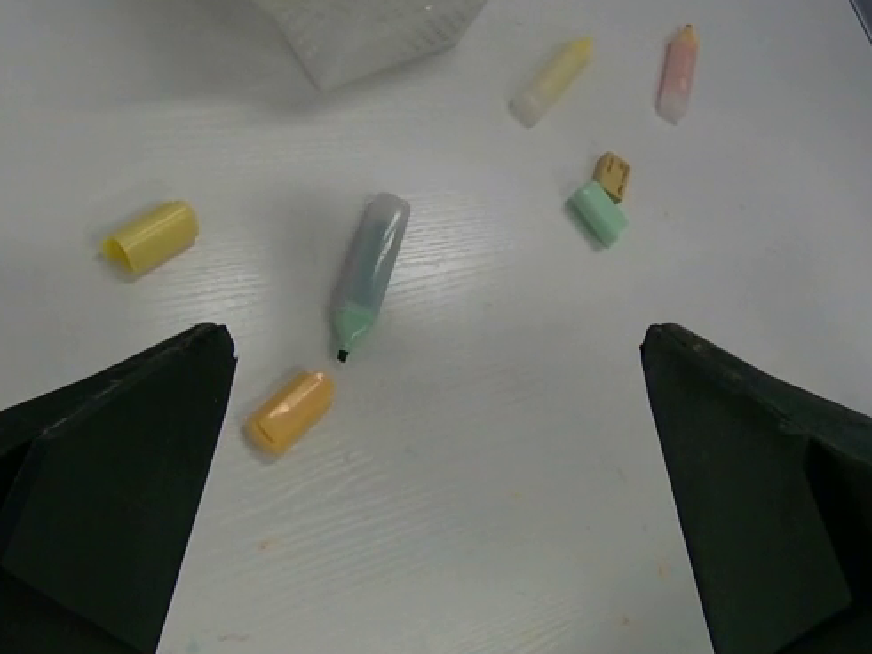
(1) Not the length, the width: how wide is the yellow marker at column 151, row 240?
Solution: 2.3 centimeters
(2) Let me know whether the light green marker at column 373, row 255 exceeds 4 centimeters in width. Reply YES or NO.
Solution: NO
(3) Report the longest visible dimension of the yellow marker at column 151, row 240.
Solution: 4.5 centimeters
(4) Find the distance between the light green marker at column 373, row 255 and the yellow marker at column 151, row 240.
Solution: 11.6 centimeters
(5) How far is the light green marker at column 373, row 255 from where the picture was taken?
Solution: 39.4 centimeters
